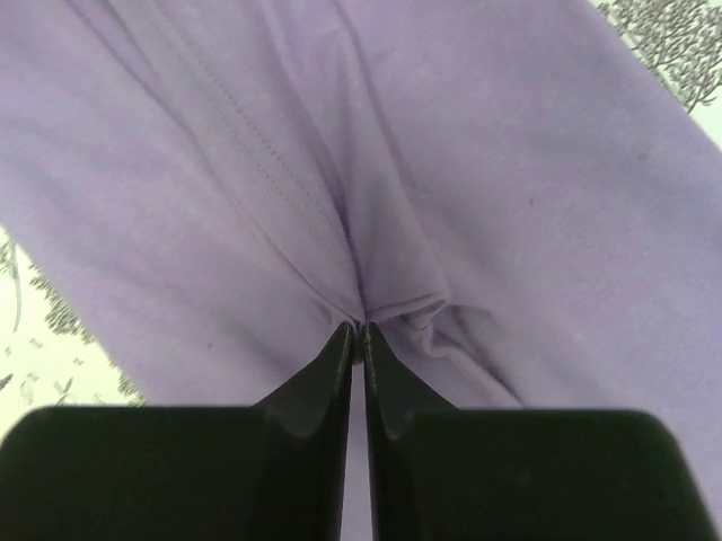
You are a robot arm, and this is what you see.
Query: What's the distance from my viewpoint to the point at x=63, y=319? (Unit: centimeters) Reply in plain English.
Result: The point at x=63, y=319 appears at a camera distance of 19.0 cm.
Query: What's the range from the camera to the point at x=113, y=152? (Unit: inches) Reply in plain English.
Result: In this image, the depth of the point at x=113, y=152 is roughly 6.7 in.
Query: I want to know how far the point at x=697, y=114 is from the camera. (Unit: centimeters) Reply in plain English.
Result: Seen from the camera, the point at x=697, y=114 lies at a depth of 15.0 cm.
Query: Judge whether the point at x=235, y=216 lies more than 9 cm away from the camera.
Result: Yes.
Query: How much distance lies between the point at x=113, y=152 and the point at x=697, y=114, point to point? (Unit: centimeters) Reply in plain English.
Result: The segment joining the point at x=113, y=152 and the point at x=697, y=114 has a length of 21.2 cm.
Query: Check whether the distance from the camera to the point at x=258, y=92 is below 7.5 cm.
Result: No.
